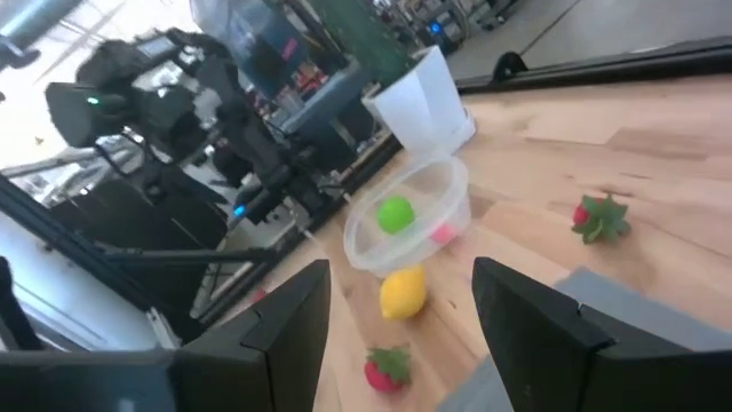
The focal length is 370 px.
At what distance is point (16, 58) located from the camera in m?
3.10

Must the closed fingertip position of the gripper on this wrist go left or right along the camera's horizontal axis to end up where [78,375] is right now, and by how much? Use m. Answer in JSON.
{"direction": "left", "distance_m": 0.038}

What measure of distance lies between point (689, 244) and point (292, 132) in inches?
40.28

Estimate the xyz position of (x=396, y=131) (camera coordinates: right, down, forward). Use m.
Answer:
(0.044, -0.120, 0.578)

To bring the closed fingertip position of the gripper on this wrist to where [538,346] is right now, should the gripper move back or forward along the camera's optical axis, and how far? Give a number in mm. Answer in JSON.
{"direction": "back", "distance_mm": 36}

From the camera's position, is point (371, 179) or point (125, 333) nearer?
point (371, 179)

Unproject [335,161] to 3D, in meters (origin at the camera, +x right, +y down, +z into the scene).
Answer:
(-0.103, -0.145, 1.169)

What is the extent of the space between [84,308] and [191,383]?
4.65m

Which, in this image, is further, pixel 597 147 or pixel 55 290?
pixel 55 290

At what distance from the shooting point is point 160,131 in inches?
18.00

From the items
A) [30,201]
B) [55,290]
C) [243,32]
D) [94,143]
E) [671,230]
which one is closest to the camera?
[671,230]

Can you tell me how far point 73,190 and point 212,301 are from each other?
475.0cm

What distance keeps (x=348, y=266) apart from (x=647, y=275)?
0.37 meters

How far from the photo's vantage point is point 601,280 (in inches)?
8.86

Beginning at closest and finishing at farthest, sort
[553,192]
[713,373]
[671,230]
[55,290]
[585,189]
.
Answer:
[713,373] < [671,230] < [585,189] < [553,192] < [55,290]

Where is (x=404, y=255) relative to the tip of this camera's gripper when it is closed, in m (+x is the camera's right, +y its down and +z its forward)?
(0.027, 0.032, 0.281)

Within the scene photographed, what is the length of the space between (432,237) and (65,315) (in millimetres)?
4494

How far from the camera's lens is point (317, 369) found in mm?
91

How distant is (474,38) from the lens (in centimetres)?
490.0

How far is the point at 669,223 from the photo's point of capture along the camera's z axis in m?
0.25

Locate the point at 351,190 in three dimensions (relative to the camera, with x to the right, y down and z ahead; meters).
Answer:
(-0.034, -0.036, 0.760)

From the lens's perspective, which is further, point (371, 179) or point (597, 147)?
point (371, 179)

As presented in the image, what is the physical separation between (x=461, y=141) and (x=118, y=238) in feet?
16.64

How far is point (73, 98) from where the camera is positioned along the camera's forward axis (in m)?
0.42

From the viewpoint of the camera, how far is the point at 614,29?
2.52 meters

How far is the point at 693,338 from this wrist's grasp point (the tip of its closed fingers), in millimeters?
168

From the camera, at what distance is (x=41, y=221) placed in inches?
24.83
